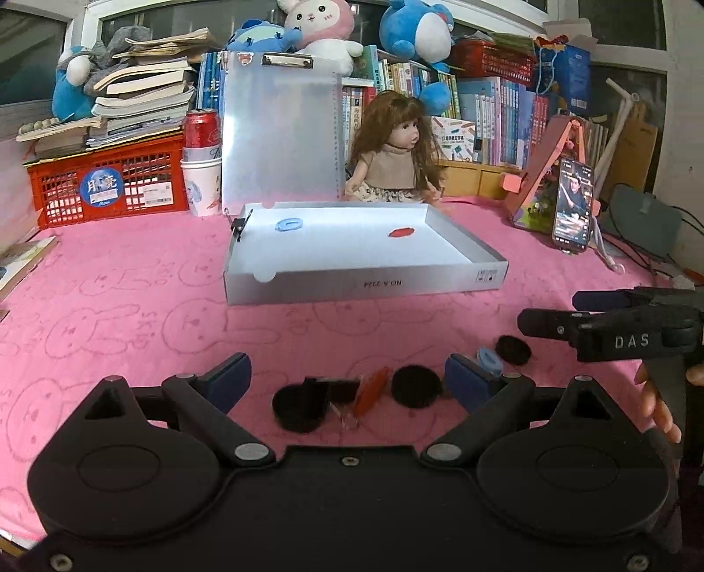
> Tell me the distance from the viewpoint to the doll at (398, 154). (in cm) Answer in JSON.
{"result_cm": 56.6}
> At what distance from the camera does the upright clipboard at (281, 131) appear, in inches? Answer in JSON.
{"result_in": 21.2}
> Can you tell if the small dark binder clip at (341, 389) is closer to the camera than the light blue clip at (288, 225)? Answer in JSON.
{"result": true}
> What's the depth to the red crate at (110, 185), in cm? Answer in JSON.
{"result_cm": 48.6}
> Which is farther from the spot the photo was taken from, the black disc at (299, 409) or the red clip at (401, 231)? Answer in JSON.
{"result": "red clip"}
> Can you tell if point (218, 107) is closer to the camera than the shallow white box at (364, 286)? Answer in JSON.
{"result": false}
